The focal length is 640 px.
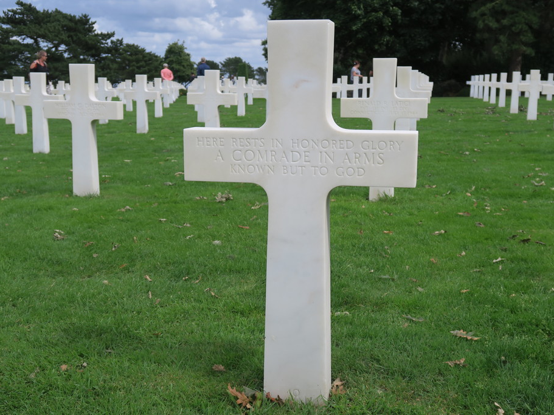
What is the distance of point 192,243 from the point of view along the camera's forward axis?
6151 mm

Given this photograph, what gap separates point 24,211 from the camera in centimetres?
759

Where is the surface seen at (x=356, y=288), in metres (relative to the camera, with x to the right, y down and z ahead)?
(0.62, 0.63, 4.96)

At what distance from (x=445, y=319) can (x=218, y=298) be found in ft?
5.43

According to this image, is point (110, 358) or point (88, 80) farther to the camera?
point (88, 80)

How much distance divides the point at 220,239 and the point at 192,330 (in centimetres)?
213

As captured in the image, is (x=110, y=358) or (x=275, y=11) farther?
(x=275, y=11)

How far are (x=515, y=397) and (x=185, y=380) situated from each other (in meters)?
1.80

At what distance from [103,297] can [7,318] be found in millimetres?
686

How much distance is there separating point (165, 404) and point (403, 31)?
37.7 meters

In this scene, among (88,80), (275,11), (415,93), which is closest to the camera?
(88,80)

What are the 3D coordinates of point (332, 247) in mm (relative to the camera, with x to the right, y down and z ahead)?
(520, 377, 5988)

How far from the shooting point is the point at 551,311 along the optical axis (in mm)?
4395

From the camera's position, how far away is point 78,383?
3568 mm

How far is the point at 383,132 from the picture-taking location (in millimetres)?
3150

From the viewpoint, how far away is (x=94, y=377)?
363cm

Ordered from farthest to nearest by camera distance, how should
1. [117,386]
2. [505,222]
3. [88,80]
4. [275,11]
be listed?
[275,11] > [88,80] > [505,222] > [117,386]

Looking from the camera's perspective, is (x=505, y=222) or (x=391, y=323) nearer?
(x=391, y=323)

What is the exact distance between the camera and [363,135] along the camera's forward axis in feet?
10.3

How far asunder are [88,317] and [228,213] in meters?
3.16

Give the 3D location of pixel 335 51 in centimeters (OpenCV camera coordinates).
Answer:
(379, -1003, 4091)

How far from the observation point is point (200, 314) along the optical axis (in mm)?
4521

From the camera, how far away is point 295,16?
128 feet
